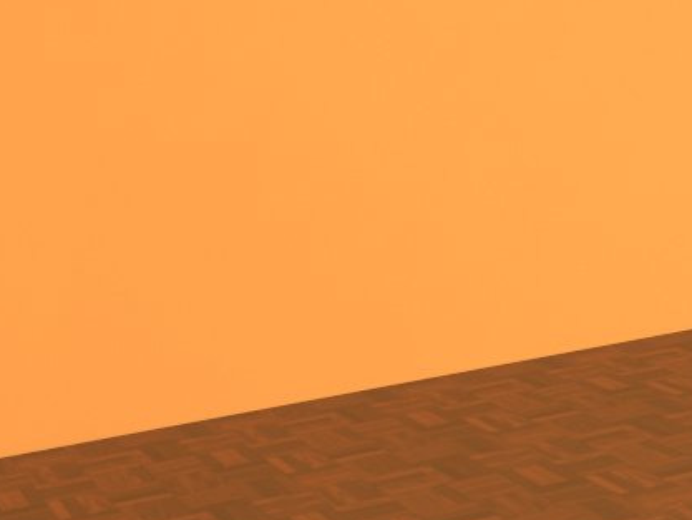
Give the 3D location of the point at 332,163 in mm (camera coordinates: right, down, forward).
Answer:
(-29, -205, 3120)

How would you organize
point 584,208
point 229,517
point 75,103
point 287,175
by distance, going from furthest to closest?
point 584,208, point 287,175, point 75,103, point 229,517

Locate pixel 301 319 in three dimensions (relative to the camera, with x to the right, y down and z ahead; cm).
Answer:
(-10, 13, 314)

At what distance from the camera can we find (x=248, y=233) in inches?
121

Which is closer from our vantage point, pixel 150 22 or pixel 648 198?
pixel 150 22

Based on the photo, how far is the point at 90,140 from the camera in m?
2.90

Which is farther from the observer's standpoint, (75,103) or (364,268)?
(364,268)

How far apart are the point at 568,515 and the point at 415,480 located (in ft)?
1.03

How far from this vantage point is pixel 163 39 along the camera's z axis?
293cm

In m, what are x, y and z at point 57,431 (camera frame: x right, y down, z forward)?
(-0.58, 0.34, 2.95)

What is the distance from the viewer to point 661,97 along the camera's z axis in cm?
343

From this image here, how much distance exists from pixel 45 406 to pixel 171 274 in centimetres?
37

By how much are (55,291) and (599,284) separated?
127 cm

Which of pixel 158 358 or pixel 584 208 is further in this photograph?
pixel 584 208

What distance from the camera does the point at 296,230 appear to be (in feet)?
10.2

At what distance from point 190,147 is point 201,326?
37 centimetres

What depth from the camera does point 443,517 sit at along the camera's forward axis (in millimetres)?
2425

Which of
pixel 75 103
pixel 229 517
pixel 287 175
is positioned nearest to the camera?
pixel 229 517

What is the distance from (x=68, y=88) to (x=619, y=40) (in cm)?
128

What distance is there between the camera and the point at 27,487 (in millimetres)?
2716

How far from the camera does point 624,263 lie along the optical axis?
3.45 metres

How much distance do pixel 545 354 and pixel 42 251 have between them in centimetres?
119

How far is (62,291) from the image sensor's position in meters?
2.92
